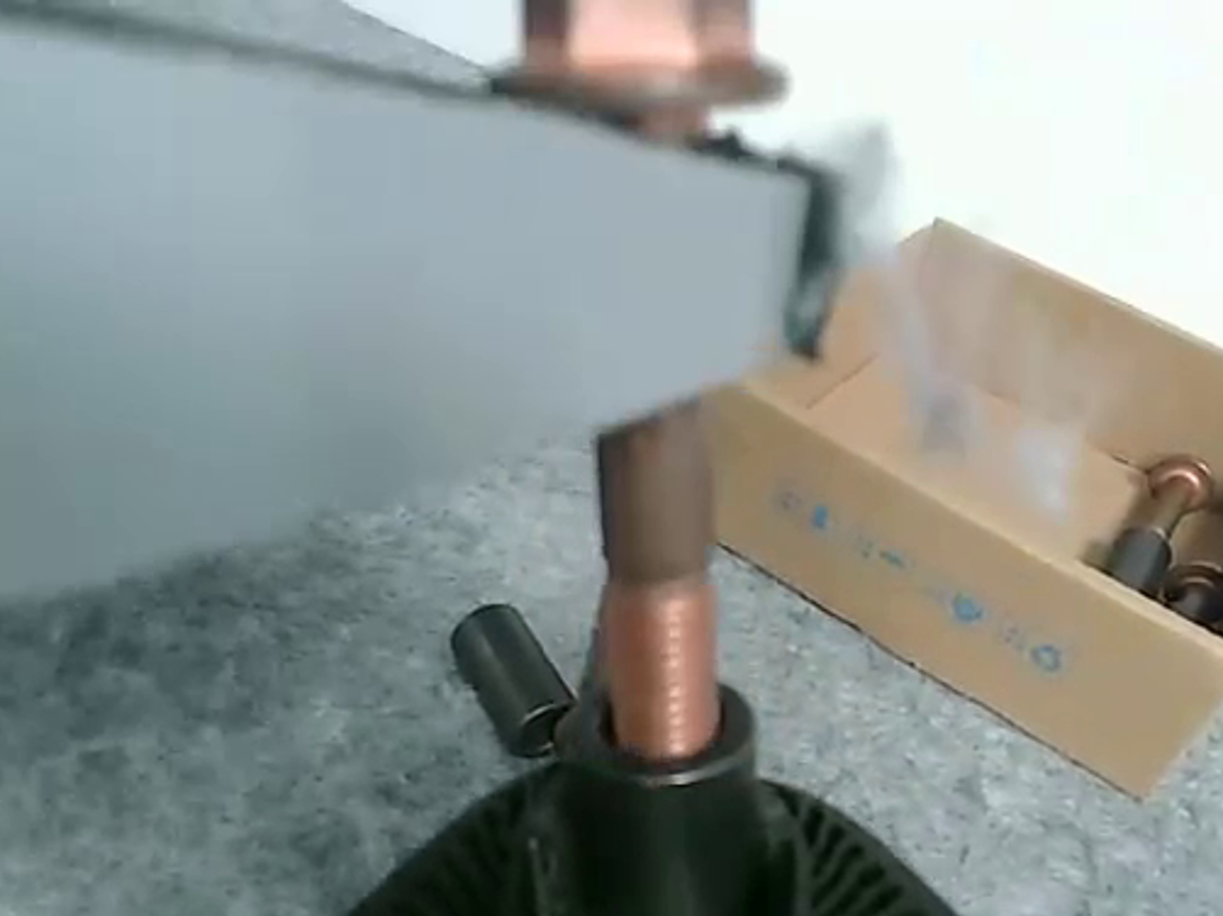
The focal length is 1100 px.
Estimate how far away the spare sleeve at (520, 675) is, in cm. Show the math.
Real span ≈ 1.8 cm
Opposite edges: (478, 703), (548, 658)
Span in the image = √((548 - 478)² + (703 - 658)²) = 83 px
Depth = focal length · real span / span in the image = 1100 · 1.8 / 83 = 23.9 cm
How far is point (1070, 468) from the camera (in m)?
0.378
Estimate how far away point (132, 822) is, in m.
0.216
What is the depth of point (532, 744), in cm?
24.3
